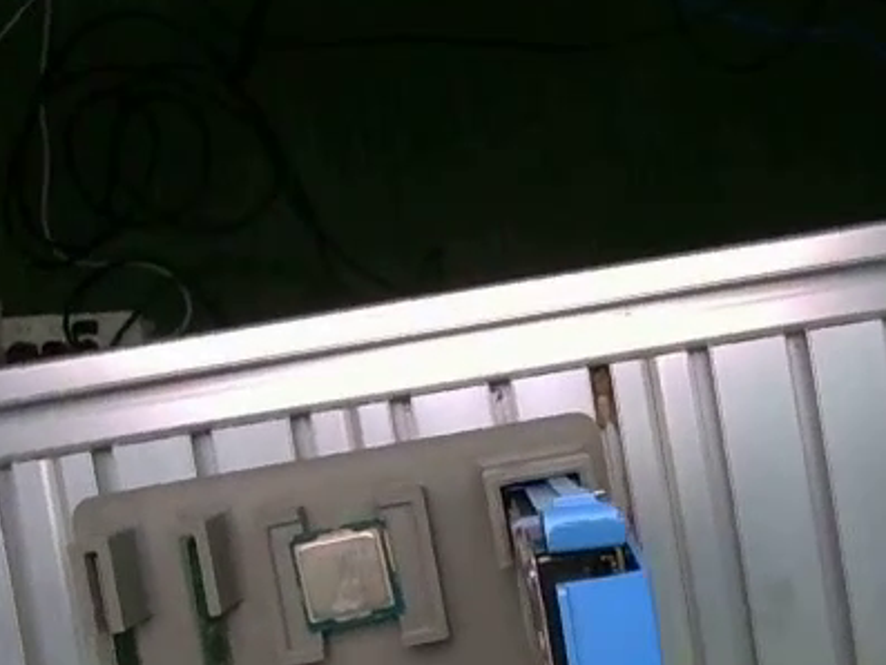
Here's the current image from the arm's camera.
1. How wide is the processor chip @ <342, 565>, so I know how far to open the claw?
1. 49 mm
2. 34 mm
2.
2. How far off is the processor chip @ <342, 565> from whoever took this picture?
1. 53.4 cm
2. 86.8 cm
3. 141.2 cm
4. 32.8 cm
4.
